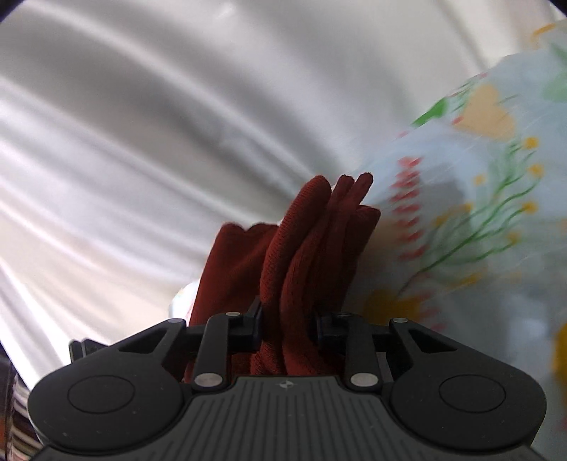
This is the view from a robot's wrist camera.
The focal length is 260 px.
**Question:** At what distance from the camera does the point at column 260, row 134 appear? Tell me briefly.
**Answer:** The depth is 39.1 cm.

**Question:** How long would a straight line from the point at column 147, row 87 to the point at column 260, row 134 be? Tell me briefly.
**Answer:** About 19.9 cm apart.

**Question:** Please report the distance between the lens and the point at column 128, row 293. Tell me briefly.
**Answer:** Looks like 83.0 cm.

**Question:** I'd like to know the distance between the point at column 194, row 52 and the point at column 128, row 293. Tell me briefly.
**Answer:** I'd say 83.9 cm.

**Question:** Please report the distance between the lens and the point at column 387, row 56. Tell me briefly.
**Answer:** Roughly 25.5 cm.

